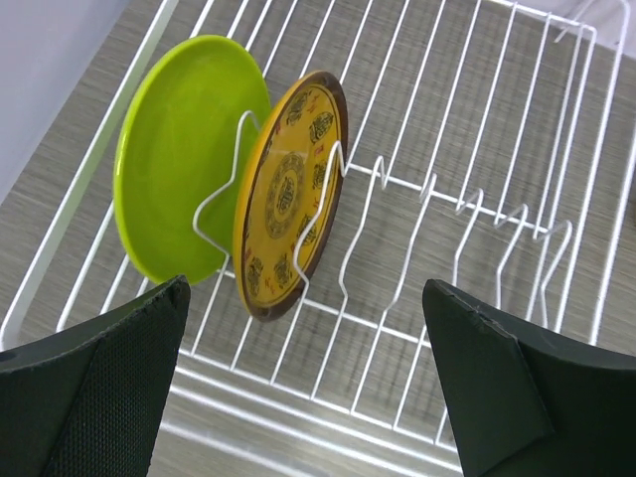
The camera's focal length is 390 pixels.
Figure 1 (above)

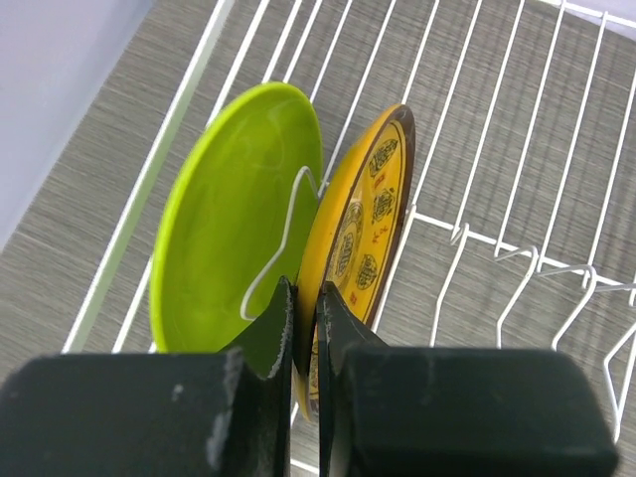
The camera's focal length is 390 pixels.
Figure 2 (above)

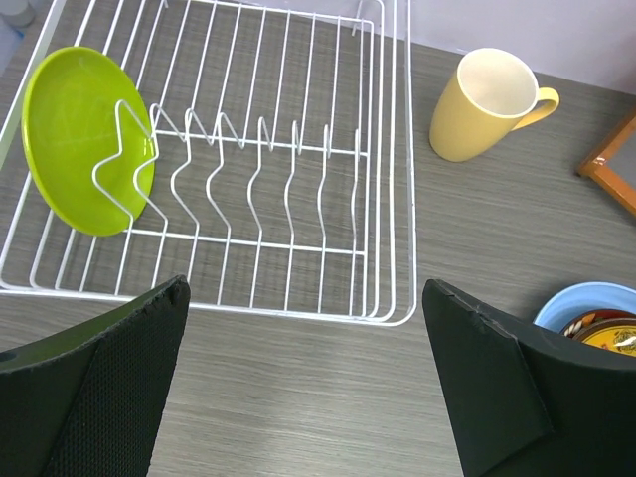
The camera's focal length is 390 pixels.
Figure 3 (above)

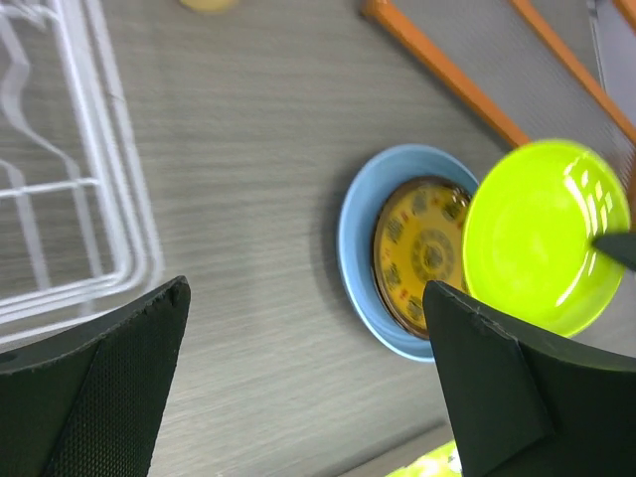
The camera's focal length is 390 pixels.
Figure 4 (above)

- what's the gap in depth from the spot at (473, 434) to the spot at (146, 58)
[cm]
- 18.2 cm
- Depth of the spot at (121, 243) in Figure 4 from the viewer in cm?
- 26.8 cm
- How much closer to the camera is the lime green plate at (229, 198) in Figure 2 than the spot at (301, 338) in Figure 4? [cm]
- 15.9 cm
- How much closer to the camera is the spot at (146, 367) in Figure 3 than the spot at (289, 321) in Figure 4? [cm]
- 20.8 cm
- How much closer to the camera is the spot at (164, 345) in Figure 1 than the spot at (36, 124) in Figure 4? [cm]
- 12.8 cm
